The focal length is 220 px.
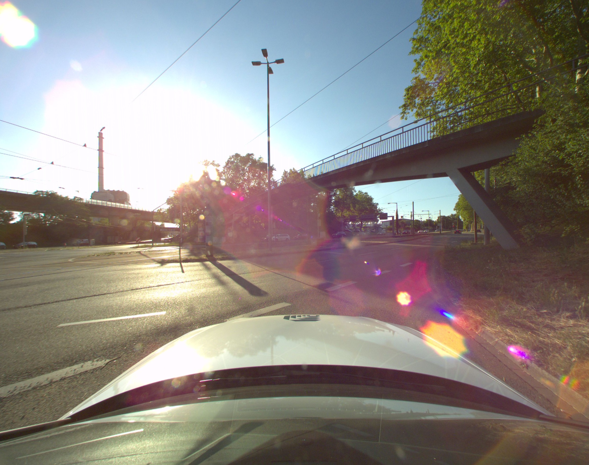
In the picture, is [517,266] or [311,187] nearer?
[517,266]

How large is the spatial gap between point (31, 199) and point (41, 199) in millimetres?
1884

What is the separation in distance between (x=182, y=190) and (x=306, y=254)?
4828 cm

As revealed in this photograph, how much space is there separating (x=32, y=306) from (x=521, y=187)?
13757mm

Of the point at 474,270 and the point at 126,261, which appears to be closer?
the point at 474,270

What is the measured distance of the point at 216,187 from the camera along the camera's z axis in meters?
55.0

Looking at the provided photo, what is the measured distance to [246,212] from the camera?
41741mm

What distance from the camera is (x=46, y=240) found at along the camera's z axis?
210 ft

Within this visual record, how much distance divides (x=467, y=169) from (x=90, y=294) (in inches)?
620

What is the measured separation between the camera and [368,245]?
2389 cm

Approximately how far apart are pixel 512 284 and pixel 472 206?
269 inches

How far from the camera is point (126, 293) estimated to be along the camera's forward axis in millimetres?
5717

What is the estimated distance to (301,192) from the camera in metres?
24.5

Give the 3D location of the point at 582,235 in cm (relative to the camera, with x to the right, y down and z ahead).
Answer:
(747, 10, 580)

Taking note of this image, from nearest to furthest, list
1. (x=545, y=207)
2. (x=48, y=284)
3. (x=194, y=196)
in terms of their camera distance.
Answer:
(x=545, y=207) → (x=48, y=284) → (x=194, y=196)

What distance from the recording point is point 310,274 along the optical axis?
8.25 meters

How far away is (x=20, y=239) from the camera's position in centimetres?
5592

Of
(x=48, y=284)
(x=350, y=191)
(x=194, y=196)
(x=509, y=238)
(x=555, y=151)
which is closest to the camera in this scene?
(x=555, y=151)

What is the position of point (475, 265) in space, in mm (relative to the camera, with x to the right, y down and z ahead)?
(5584, 1078, 6964)

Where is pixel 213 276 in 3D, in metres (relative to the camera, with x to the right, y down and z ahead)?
(-3.09, 1.61, 7.95)

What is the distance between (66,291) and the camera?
5.73 meters

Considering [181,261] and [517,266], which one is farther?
[181,261]

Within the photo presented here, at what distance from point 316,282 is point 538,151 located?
6563 millimetres
